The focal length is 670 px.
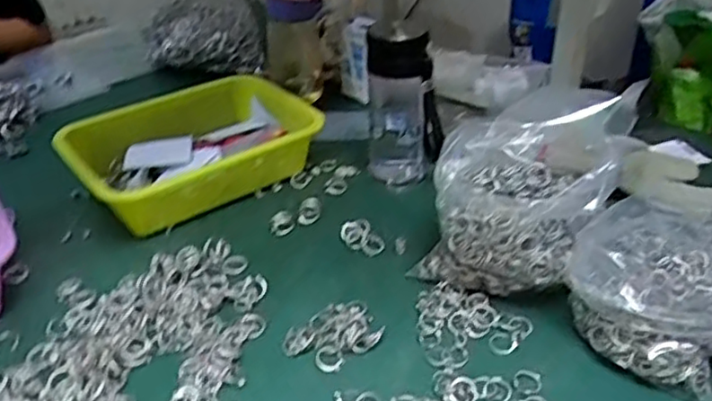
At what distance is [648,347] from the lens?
20.85 inches

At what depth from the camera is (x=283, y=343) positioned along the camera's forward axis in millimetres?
576

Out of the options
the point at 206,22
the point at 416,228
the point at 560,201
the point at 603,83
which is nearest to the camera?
the point at 560,201

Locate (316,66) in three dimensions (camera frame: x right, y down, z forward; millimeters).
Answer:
(-58, -195, 979)

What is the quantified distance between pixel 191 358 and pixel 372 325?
0.505 feet

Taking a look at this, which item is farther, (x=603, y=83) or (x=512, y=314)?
(x=603, y=83)

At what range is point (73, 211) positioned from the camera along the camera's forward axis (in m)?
0.759

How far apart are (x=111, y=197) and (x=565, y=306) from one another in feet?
1.461

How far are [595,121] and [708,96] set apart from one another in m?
1.033

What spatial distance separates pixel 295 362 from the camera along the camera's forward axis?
1.842ft

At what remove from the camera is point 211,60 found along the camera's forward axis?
1038mm

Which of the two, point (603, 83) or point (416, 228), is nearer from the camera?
point (416, 228)

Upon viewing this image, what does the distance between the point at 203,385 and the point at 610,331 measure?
332 millimetres

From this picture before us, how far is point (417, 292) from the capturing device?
0.629 meters

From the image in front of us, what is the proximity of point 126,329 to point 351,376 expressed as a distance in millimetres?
198

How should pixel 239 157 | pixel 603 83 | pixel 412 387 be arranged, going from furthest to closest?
1. pixel 603 83
2. pixel 239 157
3. pixel 412 387

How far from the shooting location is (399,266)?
0.664 m

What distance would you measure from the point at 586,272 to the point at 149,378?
37.2 centimetres

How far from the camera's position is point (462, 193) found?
613 mm

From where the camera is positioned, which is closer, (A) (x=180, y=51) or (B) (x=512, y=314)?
(B) (x=512, y=314)

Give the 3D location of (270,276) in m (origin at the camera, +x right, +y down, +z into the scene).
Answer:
(-0.084, 0.074, 0.660)

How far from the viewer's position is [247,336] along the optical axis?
0.585m

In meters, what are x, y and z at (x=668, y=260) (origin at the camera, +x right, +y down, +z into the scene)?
(0.253, 0.048, 0.541)
